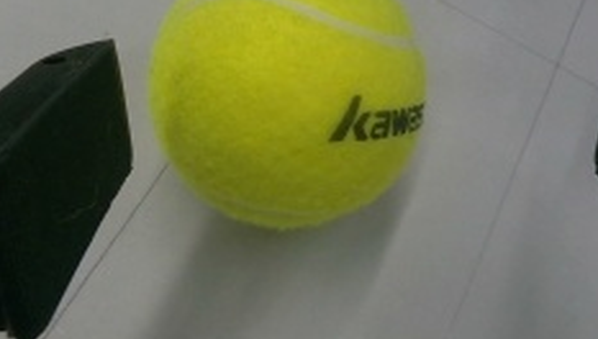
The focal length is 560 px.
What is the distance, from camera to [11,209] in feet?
0.227

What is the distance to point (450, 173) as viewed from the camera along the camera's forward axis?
17.2cm

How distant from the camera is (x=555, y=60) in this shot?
190 millimetres

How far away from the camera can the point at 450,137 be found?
0.577 ft

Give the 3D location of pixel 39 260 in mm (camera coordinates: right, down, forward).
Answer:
(-34, 12, 76)

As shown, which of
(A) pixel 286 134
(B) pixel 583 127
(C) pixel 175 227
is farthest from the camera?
(B) pixel 583 127

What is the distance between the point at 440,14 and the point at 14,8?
13.8 centimetres

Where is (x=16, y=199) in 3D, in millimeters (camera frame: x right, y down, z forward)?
(-34, 3, 70)

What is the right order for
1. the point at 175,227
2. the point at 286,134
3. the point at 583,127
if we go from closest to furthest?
the point at 286,134
the point at 175,227
the point at 583,127

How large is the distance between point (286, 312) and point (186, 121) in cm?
6.6

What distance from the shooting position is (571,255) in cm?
16.9

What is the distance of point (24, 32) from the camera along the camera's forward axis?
0.167m

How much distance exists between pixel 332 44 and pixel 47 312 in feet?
0.215

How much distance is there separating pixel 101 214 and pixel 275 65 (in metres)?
0.041

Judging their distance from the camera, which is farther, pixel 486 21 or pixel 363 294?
pixel 486 21

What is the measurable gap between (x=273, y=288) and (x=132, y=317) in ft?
0.120

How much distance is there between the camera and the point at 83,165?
0.085 meters

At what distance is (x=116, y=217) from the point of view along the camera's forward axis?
6.12 inches

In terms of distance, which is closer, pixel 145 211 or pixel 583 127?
pixel 145 211

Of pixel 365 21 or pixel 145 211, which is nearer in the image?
pixel 365 21

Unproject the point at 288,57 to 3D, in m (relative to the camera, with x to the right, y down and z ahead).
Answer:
(-0.002, -0.021, 0.105)

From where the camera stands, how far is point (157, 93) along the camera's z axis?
0.383ft
